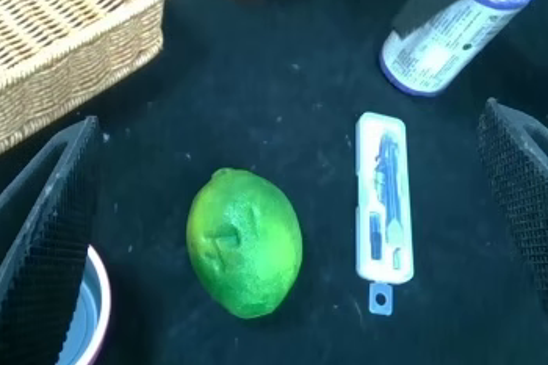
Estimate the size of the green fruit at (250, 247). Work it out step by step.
Physical span ≈ 7.0 cm
Edges: (194, 200), (292, 282)
Apparent span = √((292 − 194)² + (282 − 200)²) = 128 px
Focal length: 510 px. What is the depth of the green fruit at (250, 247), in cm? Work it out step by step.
Distance = focal length × physical span / apparent span = 510 × 7.0 / 128 = 27.9 cm
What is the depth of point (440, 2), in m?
0.33
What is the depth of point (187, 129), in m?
0.36
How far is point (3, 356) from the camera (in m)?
0.07
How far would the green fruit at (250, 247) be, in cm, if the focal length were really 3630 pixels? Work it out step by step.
Distance = focal length × physical span / apparent span = 3630 × 7.0 / 128 = 198.5 cm
